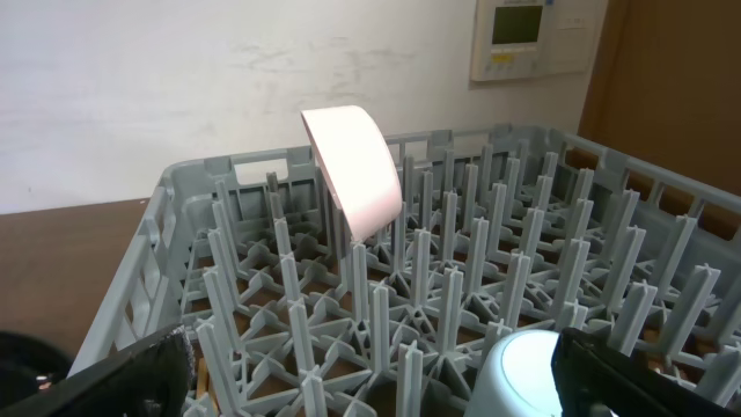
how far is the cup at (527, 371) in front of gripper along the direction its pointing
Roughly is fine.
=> approximately 5 cm
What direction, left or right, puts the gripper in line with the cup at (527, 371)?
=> right
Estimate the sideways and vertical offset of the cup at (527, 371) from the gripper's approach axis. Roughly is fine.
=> 7 cm right, then 7 cm down
